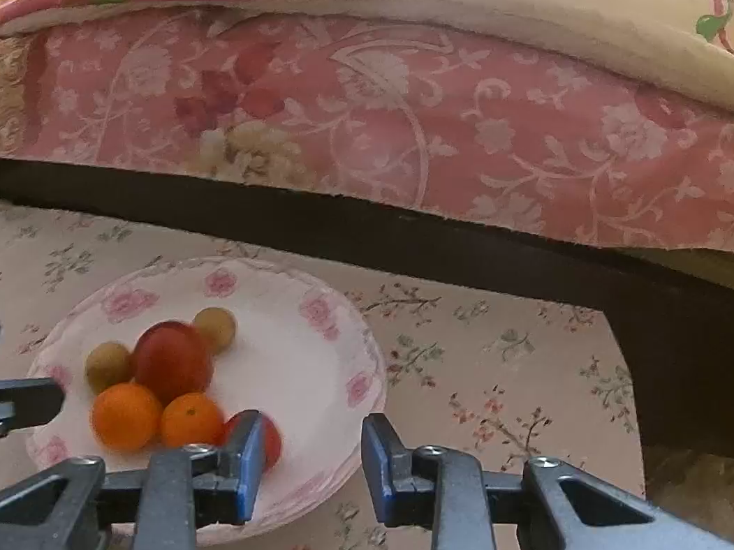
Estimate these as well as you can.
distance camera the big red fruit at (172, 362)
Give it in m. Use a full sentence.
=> Looking through the camera, the big red fruit at (172, 362) is about 0.25 metres away.
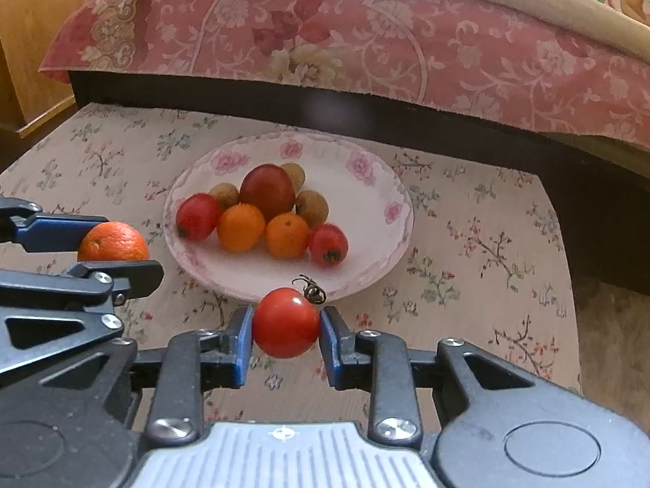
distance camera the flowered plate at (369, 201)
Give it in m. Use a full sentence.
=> Looking through the camera, the flowered plate at (369, 201) is about 0.30 metres away.
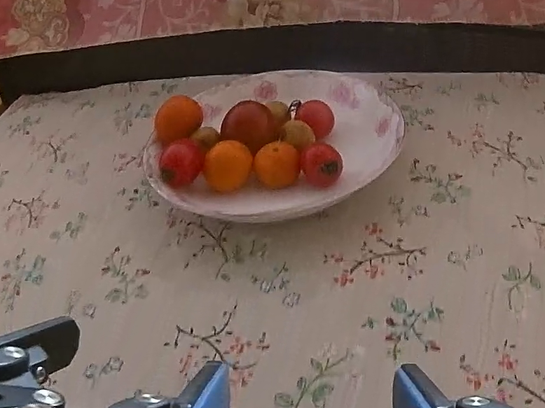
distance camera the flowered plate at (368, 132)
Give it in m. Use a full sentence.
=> Looking through the camera, the flowered plate at (368, 132) is about 0.37 metres away.
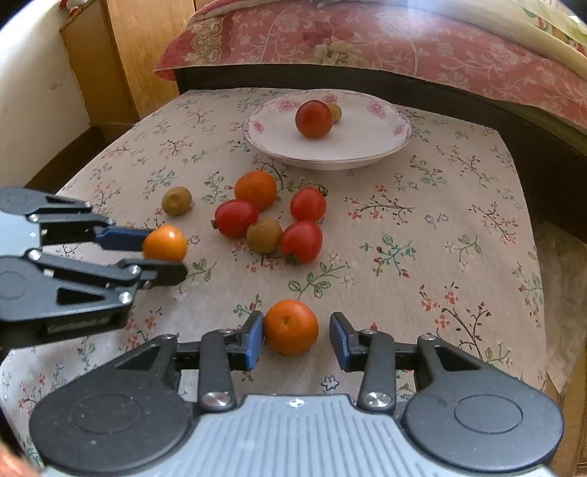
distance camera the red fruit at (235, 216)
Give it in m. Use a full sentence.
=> Looking through the camera, the red fruit at (235, 216) is about 0.20 metres away.
